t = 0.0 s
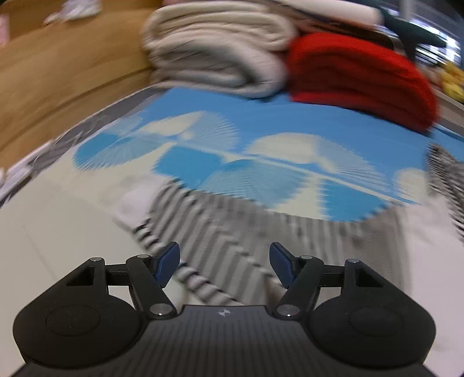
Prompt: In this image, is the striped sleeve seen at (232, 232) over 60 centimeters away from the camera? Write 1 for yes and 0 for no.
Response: 0

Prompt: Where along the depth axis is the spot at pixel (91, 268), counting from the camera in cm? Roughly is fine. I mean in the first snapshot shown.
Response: 8 centimeters

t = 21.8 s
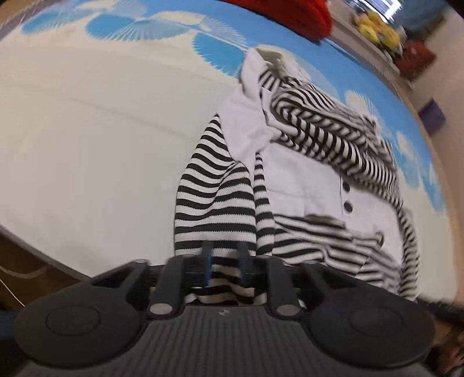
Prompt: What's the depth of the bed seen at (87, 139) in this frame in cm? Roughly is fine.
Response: 22 centimeters

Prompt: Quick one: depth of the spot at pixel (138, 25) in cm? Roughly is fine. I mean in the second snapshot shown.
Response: 36 centimeters

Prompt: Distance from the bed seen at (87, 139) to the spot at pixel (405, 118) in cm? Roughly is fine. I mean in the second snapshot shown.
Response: 132 centimeters

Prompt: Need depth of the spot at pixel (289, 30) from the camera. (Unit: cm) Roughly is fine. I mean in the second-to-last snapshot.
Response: 53 centimeters

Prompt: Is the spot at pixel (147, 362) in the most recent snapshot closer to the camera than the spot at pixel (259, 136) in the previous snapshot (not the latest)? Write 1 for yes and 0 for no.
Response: 1

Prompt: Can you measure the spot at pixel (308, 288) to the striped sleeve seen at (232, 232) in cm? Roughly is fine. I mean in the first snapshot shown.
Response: 17 centimeters

